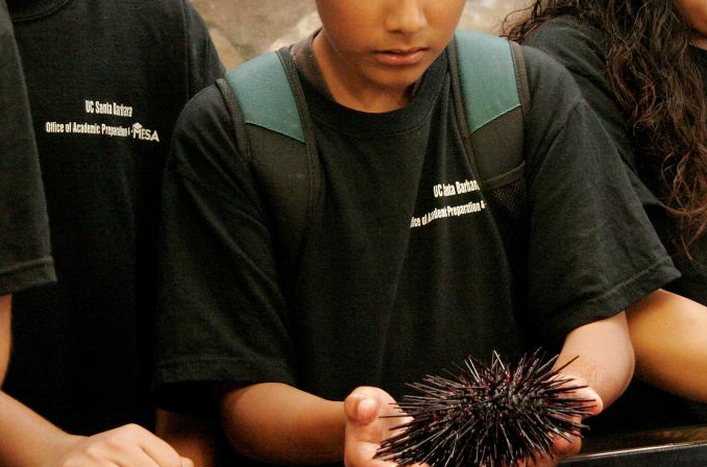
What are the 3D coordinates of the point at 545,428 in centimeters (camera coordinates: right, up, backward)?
(17, -17, -113)

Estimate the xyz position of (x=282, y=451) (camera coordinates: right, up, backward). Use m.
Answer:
(-0.07, -0.22, -1.31)

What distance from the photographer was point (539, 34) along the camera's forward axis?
5.30ft

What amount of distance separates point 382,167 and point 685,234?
0.40 m

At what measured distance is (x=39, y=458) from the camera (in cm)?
127

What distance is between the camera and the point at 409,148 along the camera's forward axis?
1.38 meters

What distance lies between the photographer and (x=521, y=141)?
4.61 feet

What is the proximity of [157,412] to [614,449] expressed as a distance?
578mm

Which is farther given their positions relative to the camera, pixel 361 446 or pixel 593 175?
pixel 593 175

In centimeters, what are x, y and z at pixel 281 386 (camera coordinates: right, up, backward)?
(-8, -16, -135)

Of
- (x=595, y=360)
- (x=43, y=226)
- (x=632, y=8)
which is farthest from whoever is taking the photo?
(x=632, y=8)

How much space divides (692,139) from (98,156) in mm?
718

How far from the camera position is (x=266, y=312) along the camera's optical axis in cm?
136

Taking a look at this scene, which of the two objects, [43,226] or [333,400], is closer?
[43,226]

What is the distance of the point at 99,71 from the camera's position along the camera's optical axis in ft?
5.02

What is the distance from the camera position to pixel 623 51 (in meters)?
1.56

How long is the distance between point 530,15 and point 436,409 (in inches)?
32.9

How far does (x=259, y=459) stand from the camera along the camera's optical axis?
1.35 metres

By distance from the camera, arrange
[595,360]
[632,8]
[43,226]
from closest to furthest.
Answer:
[43,226]
[595,360]
[632,8]

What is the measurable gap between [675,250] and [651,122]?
16cm

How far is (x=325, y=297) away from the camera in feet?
4.57

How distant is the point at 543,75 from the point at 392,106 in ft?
0.59
